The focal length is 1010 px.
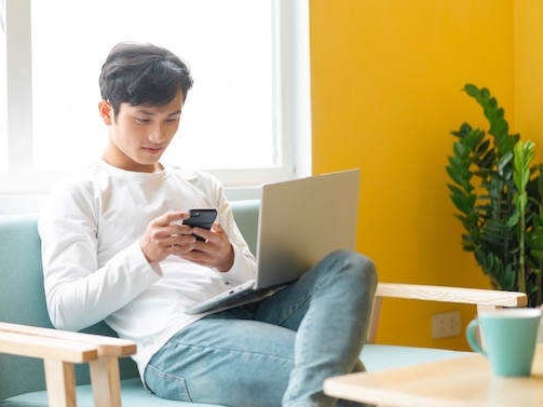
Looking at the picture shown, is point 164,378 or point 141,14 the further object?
point 141,14

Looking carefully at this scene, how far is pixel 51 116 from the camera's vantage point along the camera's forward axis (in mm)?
2740

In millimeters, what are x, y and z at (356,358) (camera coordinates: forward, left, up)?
(1858, -156, -285)

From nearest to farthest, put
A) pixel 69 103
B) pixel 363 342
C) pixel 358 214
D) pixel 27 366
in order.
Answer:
pixel 363 342 < pixel 27 366 < pixel 69 103 < pixel 358 214

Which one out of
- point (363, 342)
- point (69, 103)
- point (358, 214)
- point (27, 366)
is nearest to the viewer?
point (363, 342)

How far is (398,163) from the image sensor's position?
3.59m

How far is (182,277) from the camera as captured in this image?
2.37 metres

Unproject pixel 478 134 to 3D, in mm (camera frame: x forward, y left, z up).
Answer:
(3557, -726, 242)

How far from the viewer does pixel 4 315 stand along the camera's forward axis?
2274 millimetres

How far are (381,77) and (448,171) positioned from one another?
0.41 metres

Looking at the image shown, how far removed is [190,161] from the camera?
10.2ft

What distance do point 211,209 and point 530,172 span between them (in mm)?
1756

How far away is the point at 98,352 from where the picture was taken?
1797 millimetres

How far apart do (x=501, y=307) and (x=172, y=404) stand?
40.8 inches

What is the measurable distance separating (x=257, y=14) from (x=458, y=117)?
0.97m

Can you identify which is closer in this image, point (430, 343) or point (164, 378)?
point (164, 378)

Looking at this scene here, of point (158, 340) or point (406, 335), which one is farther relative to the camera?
point (406, 335)

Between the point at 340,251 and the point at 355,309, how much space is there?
0.18 metres

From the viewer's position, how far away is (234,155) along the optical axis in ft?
10.6

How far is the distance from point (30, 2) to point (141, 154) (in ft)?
1.87

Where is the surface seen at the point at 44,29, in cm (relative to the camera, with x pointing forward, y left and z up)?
(270, 61, 46)

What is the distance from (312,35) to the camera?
10.7 feet

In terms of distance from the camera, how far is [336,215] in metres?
2.25
